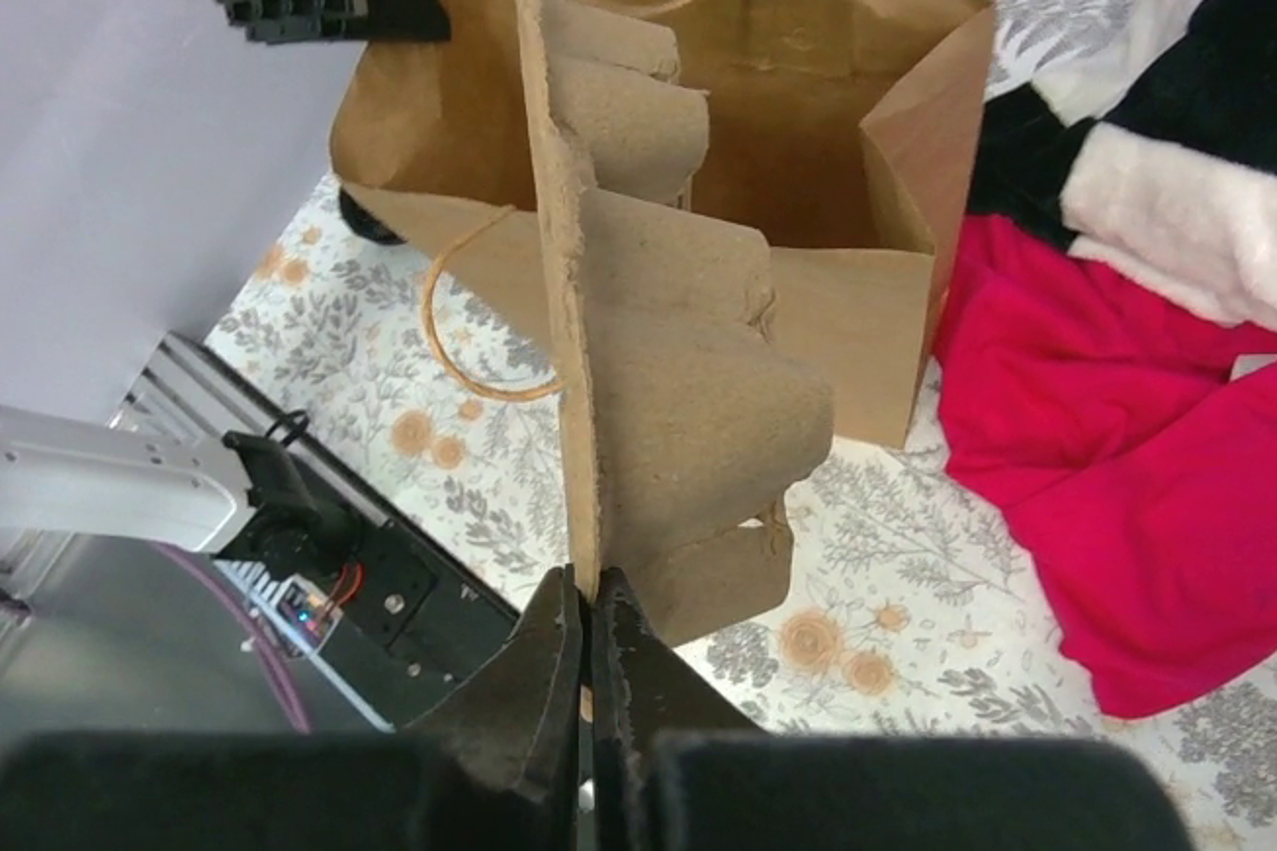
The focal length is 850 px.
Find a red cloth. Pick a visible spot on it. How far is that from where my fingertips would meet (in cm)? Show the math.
Where the fingertips would meet: at (588, 583), depth ≈ 14.9 cm
Red cloth: at (1203, 493), depth ≈ 48.0 cm
Forward = object depth - fingertip depth = 48.0 - 14.9 = 33.1 cm
Right of the fingertips ≈ 35.1 cm
Down from the fingertips ≈ -1.0 cm
Straight-line distance = √(forward² + right² + down²) = √(33.1² + 35.1² + (-1.0)²) = 48.3 cm
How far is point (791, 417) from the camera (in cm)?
15.9
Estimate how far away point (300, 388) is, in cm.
75.7
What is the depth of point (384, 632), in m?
0.661
